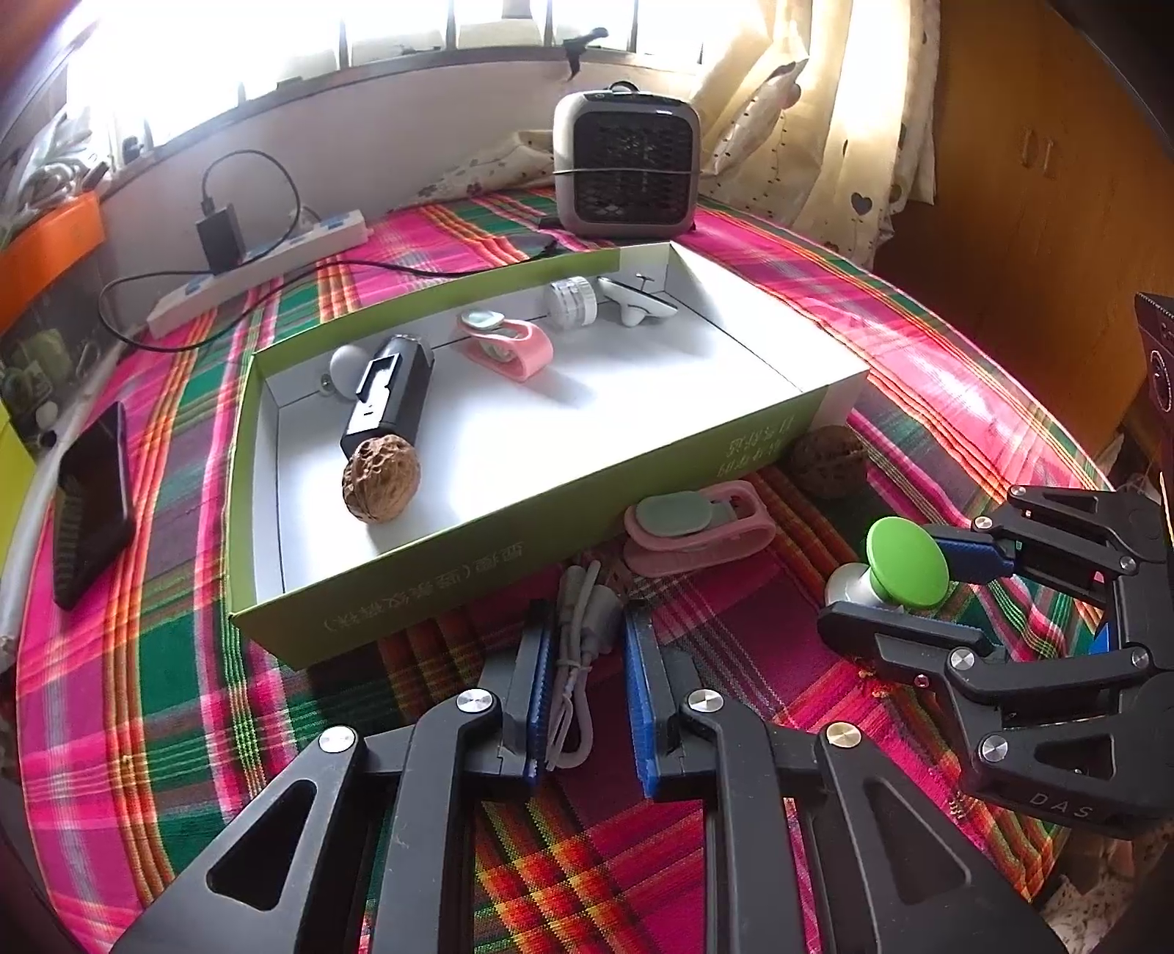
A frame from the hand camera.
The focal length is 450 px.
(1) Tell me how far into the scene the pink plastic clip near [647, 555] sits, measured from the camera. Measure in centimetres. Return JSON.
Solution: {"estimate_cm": 13.6}
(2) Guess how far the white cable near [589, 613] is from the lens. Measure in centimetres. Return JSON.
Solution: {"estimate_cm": 11.6}
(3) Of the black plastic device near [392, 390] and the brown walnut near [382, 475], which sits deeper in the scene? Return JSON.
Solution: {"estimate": "black plastic device"}
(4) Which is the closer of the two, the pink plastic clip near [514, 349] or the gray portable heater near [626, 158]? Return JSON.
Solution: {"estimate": "pink plastic clip"}
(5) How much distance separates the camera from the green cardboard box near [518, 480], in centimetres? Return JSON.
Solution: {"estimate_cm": 15.9}
